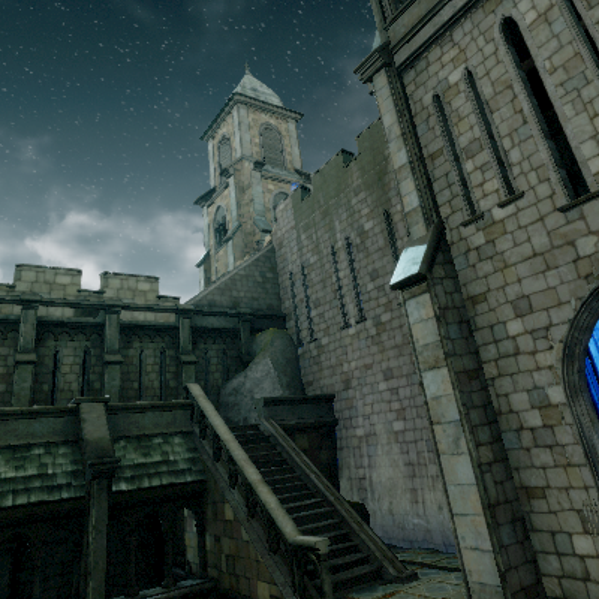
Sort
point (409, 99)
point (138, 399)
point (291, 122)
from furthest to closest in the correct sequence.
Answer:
point (291, 122) → point (138, 399) → point (409, 99)

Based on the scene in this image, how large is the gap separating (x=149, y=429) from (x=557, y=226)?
12.2m

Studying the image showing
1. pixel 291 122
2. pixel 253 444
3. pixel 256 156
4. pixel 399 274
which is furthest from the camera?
pixel 291 122

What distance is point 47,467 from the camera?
12495mm

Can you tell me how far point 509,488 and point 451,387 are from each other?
2049mm

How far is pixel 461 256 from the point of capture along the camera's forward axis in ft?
35.6

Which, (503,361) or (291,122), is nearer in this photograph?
(503,361)

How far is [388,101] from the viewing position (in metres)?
12.2

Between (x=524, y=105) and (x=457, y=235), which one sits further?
(x=457, y=235)

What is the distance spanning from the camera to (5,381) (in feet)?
51.7

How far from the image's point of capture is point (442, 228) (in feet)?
36.7

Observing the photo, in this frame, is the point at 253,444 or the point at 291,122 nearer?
the point at 253,444

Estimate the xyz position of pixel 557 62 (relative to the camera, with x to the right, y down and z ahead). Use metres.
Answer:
(5.09, -4.71, 9.17)

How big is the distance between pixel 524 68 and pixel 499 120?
467 centimetres

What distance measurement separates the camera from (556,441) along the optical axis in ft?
30.1

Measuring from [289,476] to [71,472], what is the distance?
19.5 ft

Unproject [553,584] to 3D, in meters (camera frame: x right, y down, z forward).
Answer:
(4.35, 4.82, 9.19)

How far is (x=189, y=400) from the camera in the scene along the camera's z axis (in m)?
15.7

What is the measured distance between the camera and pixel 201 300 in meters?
20.7

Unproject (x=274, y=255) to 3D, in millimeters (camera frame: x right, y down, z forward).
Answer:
(-1259, -2321, 23789)

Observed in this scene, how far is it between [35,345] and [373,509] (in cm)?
1261

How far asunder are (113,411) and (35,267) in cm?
659

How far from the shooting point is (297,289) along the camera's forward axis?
22116 mm
